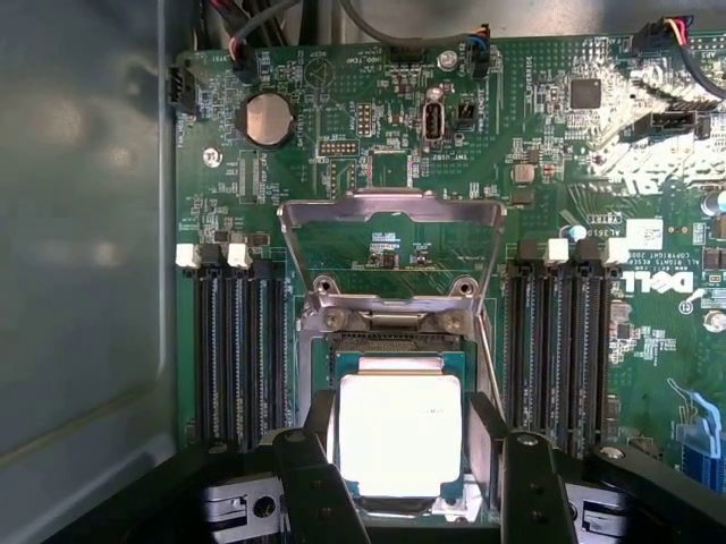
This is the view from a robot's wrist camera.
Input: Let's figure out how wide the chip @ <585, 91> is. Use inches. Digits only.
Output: 0.4
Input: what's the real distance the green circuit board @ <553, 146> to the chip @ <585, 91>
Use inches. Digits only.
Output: 0.9
